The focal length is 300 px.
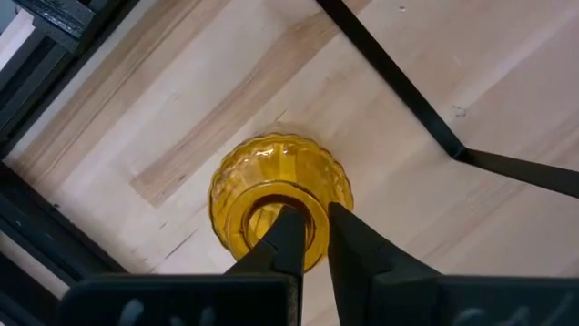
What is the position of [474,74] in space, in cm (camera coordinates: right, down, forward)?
(11.4, -5.4, 17.9)

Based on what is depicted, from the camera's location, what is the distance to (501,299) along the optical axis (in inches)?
1.41

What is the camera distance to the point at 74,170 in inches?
7.76

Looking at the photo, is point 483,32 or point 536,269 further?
point 536,269

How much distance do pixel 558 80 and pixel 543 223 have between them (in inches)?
3.70

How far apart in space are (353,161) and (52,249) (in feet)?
0.659

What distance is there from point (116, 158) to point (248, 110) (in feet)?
0.311

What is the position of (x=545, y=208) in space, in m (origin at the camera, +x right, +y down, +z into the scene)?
(0.172, 0.030, 0.195)

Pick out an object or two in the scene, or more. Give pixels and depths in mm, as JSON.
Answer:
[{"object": "yellow vase", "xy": [281, 194], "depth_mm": 113}]

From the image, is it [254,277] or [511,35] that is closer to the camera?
[254,277]

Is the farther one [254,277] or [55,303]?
[55,303]

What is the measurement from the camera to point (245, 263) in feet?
0.207

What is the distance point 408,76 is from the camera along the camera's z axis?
180 mm

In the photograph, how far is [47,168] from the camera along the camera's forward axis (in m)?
0.197

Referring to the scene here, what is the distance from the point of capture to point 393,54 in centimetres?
17.8

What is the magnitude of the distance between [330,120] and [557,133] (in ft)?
0.477

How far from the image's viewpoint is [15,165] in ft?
0.645

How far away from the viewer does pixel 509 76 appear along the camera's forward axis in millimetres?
179
